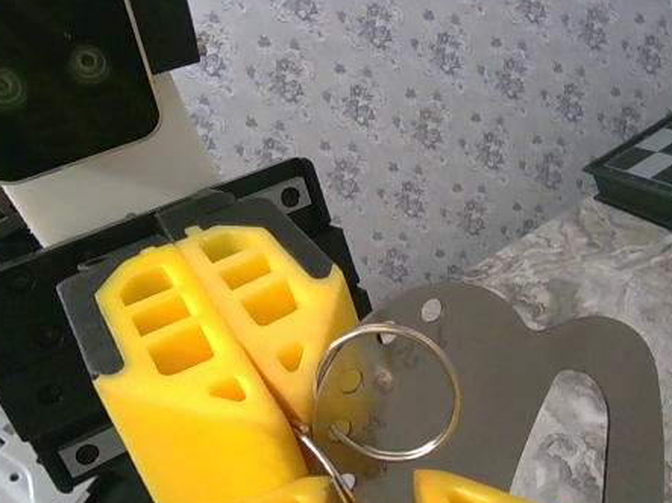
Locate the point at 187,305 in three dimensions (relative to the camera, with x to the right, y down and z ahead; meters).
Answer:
(-0.029, 0.011, 0.119)

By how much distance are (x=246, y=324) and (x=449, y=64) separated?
643 mm

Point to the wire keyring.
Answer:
[454, 391]

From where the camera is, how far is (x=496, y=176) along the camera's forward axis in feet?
2.433

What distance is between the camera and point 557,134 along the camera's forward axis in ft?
2.418

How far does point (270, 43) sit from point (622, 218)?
42.7 centimetres

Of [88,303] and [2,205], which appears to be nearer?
[88,303]

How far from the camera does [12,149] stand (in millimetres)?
136

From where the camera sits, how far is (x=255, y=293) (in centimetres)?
11.8

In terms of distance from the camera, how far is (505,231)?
76.5 cm

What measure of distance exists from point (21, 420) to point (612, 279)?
528mm

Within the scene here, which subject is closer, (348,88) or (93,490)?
(93,490)

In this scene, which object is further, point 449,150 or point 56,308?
point 449,150

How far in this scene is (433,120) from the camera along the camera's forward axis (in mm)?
708

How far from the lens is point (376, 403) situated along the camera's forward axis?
0.099 metres

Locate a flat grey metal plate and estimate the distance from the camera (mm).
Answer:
(565, 414), 445 mm

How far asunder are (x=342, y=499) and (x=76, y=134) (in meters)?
0.102

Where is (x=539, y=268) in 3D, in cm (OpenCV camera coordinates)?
(22.2, 1.9, 63.4)

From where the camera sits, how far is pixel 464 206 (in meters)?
0.746
